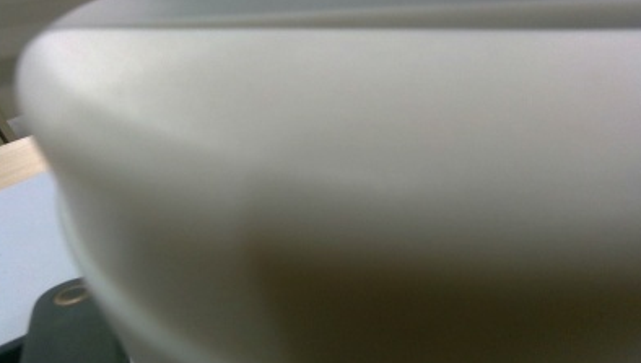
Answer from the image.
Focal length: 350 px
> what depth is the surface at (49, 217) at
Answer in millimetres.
The camera is 204 mm from the surface at (49, 217).
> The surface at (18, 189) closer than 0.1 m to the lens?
no
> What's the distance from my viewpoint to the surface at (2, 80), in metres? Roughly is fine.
That's 1.06 m.
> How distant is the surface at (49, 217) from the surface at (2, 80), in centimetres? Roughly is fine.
~123 cm
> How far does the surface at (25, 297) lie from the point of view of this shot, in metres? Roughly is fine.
It's 0.16 m away.
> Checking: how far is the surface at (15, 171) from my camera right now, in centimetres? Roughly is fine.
Its depth is about 27 cm.
